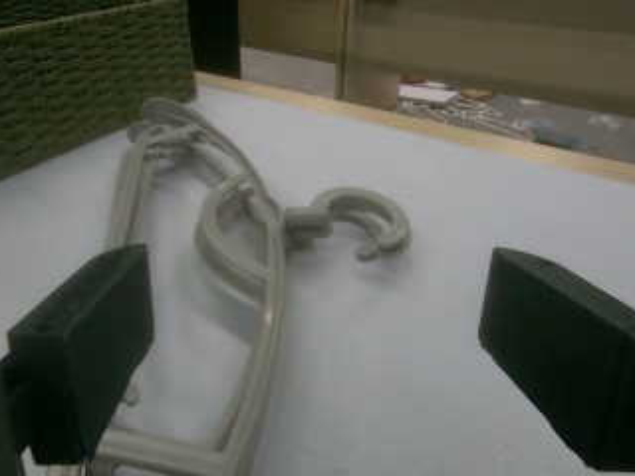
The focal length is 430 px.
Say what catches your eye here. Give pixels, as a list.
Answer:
- hangers (245, 258)

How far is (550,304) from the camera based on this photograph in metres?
0.085

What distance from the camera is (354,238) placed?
31.7cm

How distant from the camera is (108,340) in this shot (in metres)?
0.075

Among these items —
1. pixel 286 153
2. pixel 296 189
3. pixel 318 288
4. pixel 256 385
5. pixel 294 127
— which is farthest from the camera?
pixel 294 127

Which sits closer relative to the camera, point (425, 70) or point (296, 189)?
point (296, 189)

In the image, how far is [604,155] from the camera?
6.042ft

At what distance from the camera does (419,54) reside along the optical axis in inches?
63.02

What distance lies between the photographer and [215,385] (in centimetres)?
21.5

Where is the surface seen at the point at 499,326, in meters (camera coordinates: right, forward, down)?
(0.040, 0.100, 0.020)

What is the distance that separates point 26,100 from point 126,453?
35.0 cm

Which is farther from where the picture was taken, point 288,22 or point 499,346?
point 288,22

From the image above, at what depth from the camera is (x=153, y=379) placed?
8.49 inches

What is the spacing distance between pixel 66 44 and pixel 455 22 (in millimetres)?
1404

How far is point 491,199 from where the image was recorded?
363 millimetres

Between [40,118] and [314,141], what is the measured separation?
0.266 meters

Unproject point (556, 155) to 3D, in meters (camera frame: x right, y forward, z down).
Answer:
(0.246, 0.469, -0.085)

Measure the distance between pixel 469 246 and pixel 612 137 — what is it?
6.815 feet
